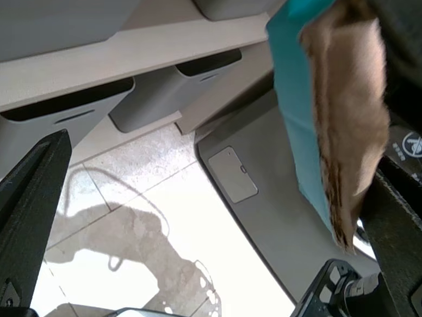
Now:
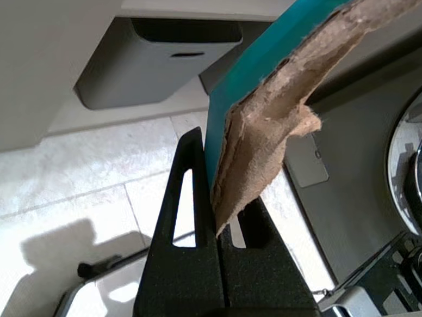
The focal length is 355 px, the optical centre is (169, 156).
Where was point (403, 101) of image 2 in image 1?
hidden
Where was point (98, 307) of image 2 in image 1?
out of view
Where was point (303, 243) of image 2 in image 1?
[247, 259]
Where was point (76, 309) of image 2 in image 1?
out of view
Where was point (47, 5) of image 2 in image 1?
out of view
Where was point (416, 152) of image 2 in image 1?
hidden
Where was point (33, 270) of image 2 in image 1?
out of view
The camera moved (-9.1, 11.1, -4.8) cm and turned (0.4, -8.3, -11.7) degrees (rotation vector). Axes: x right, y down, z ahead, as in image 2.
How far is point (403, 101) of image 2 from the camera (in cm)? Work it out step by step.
Same point in image 1: hidden, so can't triangulate
Depth by eye ≈ 83.8 cm
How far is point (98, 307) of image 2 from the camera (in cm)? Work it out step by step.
Same point in image 1: out of view, so can't triangulate
Depth by eye ≈ 48.4 cm
